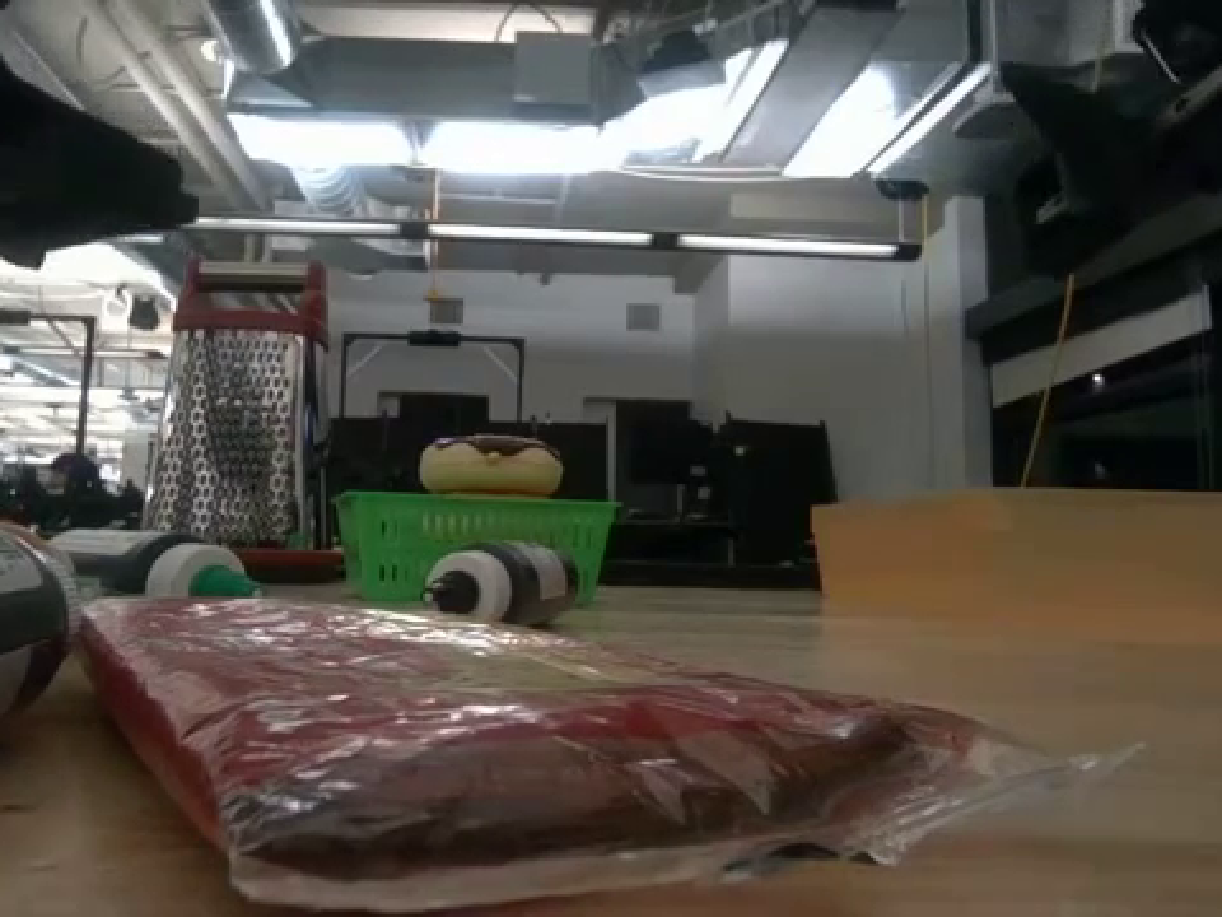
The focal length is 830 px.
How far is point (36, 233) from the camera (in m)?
0.332
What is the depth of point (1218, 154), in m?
0.349
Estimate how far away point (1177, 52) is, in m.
0.380
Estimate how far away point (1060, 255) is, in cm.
39.2
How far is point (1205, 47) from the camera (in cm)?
37.0
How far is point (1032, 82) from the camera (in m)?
0.347
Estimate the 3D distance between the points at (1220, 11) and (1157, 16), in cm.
11.2
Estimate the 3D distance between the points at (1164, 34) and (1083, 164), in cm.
9.5
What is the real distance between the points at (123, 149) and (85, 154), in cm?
1.2
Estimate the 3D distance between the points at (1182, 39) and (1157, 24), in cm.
1.6
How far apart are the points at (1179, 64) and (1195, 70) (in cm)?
0.8
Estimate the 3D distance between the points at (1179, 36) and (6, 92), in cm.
48.9
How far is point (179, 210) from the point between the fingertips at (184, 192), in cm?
1.9
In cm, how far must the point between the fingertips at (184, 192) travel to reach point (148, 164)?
2.5
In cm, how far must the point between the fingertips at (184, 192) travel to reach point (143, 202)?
2.6
